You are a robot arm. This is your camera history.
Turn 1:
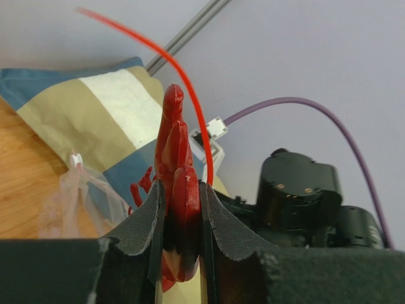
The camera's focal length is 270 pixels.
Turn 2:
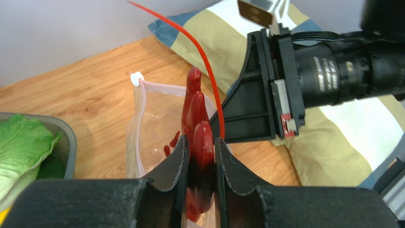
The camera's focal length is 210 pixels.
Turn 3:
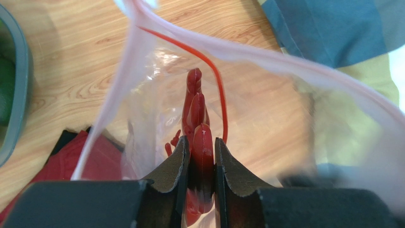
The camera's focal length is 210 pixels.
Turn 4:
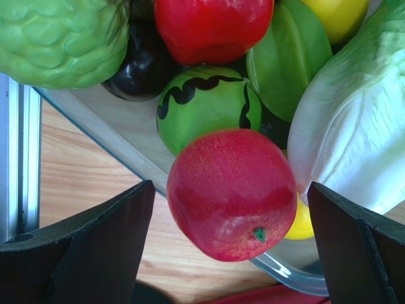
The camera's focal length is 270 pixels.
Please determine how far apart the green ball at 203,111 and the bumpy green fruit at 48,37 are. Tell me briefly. 9.0 centimetres or so.
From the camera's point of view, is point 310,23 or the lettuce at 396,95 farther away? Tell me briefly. Point 310,23 is farther.
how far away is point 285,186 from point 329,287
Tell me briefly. They're about 5.4 centimetres apart.
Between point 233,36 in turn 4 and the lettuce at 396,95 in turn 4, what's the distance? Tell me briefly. Around 9.7 centimetres.
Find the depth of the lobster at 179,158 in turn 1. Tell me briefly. The camera is 13.6 centimetres from the lobster at 179,158 in turn 1.
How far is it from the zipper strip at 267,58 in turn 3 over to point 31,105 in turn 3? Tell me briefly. Somewhere around 43.5 centimetres.
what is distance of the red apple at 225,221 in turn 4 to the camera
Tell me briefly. I'd say 13.8 centimetres.
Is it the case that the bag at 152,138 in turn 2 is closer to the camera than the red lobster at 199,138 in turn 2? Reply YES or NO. NO
